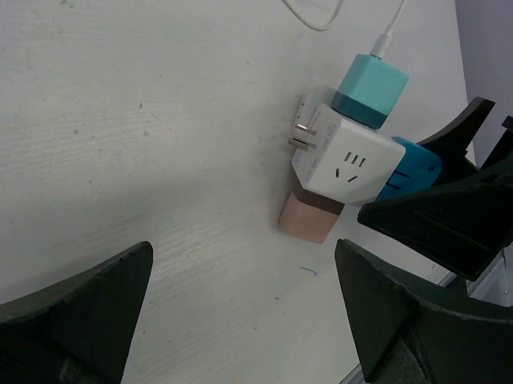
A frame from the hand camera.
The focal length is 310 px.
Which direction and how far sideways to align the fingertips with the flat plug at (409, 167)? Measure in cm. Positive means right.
+13.2
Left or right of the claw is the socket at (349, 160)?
right
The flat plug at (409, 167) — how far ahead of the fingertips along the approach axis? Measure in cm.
10.8
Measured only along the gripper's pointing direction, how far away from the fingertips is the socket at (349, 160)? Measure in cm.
9.2
